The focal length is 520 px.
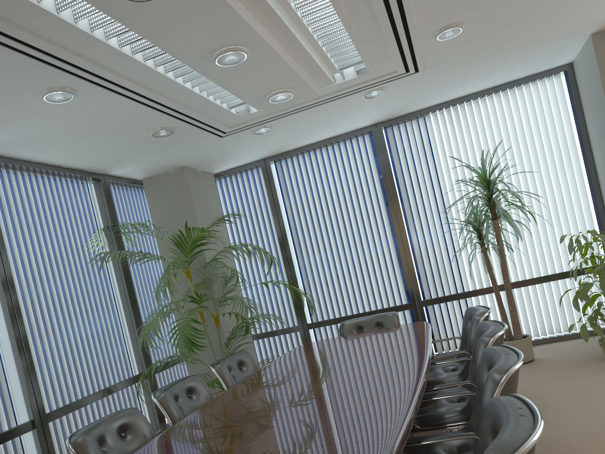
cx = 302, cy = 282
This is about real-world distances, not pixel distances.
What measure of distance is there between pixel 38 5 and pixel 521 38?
3.93 meters

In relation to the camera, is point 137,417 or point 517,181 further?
point 517,181

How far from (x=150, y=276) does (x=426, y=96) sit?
12.8 feet

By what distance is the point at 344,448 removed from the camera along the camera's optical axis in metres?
2.02

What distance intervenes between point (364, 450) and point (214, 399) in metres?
1.79

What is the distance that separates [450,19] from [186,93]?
2.08 meters

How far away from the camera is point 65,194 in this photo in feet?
17.8

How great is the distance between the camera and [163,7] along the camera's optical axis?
2528 mm

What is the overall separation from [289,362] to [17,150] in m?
2.97

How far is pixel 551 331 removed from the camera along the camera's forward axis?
242 inches

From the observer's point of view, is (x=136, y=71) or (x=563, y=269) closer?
(x=136, y=71)

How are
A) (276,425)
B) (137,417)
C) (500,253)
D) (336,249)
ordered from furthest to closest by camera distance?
1. (336,249)
2. (500,253)
3. (137,417)
4. (276,425)

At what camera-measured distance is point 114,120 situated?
434 centimetres

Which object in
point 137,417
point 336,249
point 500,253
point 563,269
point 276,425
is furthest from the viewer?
point 336,249

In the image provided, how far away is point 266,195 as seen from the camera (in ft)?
23.1

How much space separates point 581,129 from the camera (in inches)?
228

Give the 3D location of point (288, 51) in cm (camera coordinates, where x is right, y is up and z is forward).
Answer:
(-10, 157, 355)

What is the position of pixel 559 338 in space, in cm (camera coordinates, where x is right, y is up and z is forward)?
(297, -65, 604)

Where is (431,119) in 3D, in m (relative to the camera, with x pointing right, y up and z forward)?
(1.56, 1.97, 6.32)

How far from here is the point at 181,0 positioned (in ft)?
8.21

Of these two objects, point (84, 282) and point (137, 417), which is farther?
point (84, 282)

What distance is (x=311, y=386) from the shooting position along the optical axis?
10.7ft

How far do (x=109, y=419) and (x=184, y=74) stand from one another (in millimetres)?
2447
